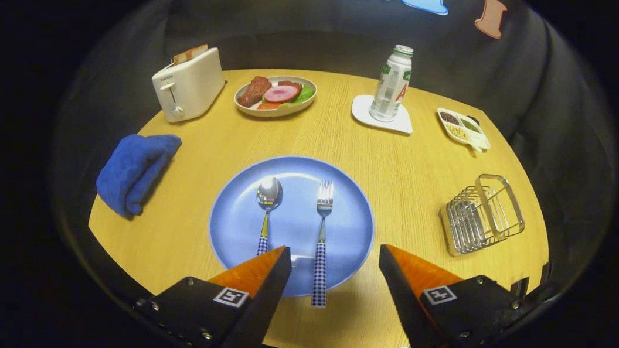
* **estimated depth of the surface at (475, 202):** 24.1 cm.
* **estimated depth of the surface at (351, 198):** 25.4 cm.
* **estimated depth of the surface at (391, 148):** 33.4 cm.
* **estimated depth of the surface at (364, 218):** 22.8 cm.
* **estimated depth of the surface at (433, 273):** 8.1 cm.
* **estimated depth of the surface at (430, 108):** 44.6 cm.
